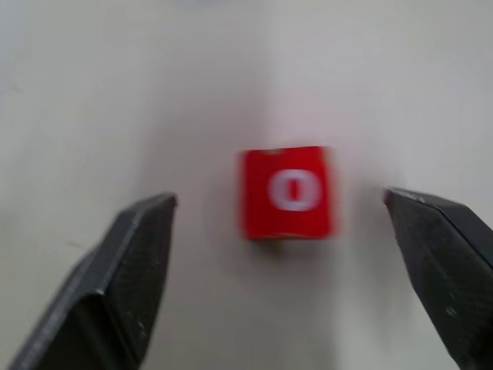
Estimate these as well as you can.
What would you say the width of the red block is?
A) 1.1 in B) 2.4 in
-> A
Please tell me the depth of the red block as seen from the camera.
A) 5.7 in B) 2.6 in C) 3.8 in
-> C
